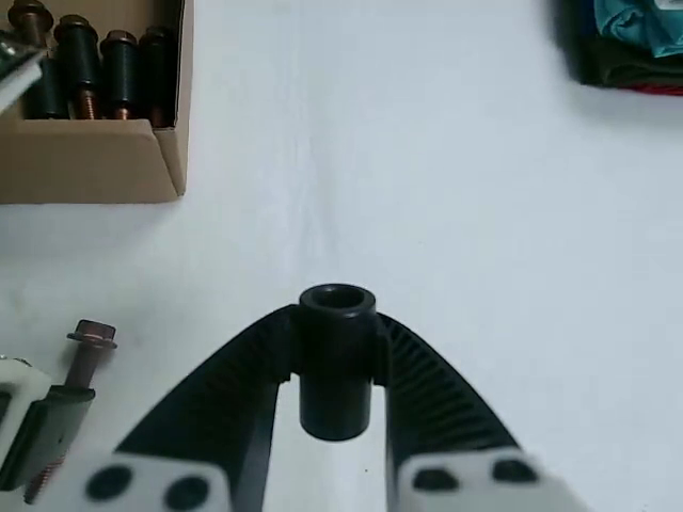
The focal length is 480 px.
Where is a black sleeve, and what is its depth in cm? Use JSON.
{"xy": [337, 373], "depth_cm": 12.2}
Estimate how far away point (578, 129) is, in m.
0.307
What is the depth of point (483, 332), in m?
0.251
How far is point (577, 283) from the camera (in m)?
0.270
